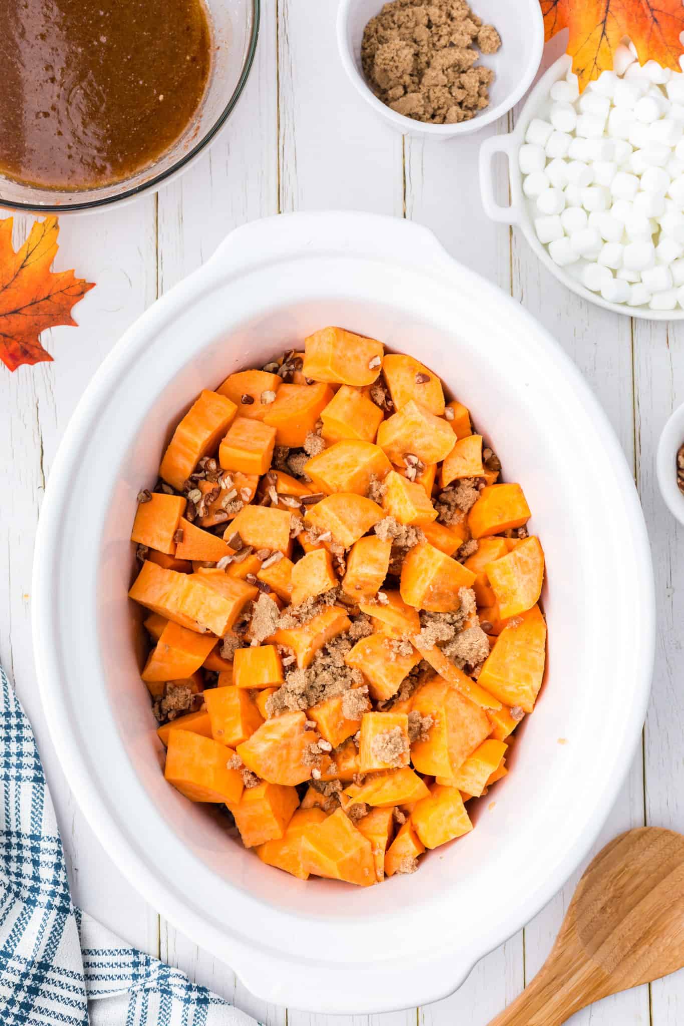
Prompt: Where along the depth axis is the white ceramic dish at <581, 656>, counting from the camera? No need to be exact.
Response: Looks like 554 mm.

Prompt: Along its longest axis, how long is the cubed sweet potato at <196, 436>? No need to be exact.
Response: Around 48 mm long.

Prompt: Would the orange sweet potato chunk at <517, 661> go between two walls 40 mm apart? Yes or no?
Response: Yes

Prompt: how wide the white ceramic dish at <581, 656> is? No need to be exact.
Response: Something like 265 mm.

